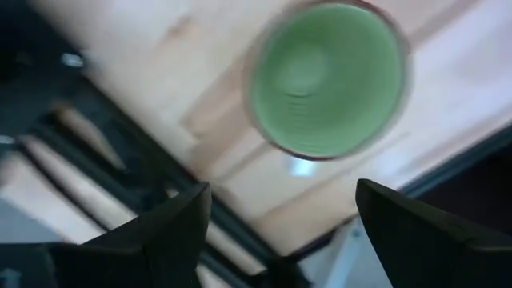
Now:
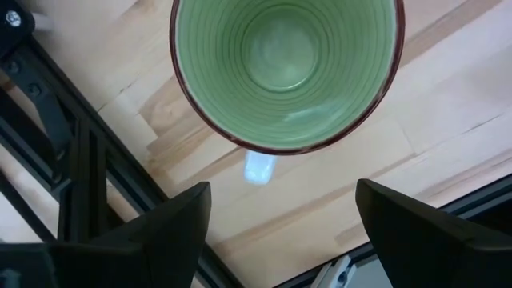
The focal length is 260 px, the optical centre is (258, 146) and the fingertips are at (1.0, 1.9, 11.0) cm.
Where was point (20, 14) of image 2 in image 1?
[80, 57]
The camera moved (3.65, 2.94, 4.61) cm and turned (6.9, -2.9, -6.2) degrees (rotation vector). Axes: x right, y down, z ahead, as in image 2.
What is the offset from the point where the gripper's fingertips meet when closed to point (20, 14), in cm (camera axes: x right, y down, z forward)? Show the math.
Match in image 1: (80, 57)
Lens distortion: small
Corrected for the turn = (80, 57) rotated by (-6.9, 2.9, 6.2) degrees = (113, 76)
Parallax in x = 113 − 20 = 93 px
Pixels from centre = 113 − 258 = -145 px
Depth = (focal length × move right − pixels from centre × move ahead) ÷ parallax = (260 × 3.65 − (-145) × 4.61) ÷ 93 = (949 − (-668.45)) ÷ 93 = 1617.45 ÷ 93 = 17.4 cm
Right of the camera ≈ -16.1 cm
Down from the camera ≈ -8.9 cm
From the fingertips = (right, down, depth) − fingertips = (-16.1, -8.9, 17.4) − (1.0, 1.9, 11.0) = (-17.1, -10.8, 6.4) cm
Between the fingers? no
